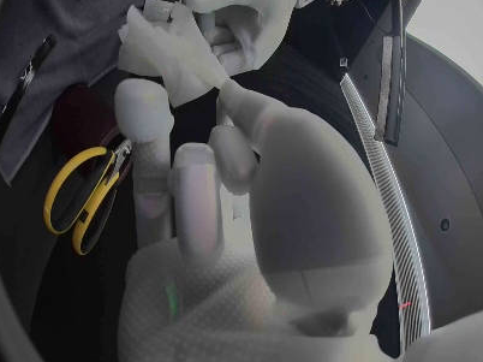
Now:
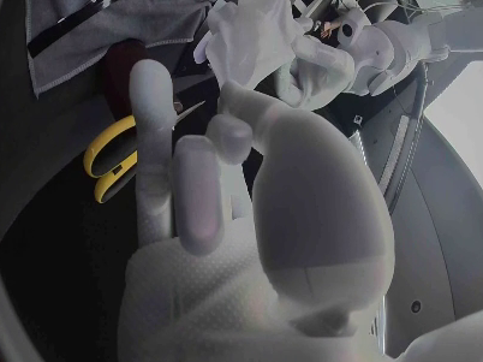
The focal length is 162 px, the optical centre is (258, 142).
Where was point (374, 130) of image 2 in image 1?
[361, 65]
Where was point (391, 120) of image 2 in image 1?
[375, 49]
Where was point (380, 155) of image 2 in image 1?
[372, 87]
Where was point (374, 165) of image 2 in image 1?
[369, 99]
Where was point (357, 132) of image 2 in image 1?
[346, 75]
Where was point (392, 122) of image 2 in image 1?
[377, 50]
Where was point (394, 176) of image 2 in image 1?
[391, 101]
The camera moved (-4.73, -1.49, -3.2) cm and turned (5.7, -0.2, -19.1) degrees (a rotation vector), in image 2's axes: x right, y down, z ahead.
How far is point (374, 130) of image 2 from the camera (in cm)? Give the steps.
In image 1: (361, 65)
Lens distortion: too large to triangulate
Estimated depth ≈ 189.4 cm
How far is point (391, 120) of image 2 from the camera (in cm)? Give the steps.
In image 1: (375, 49)
Lens distortion: too large to triangulate
Estimated depth ≈ 171.0 cm
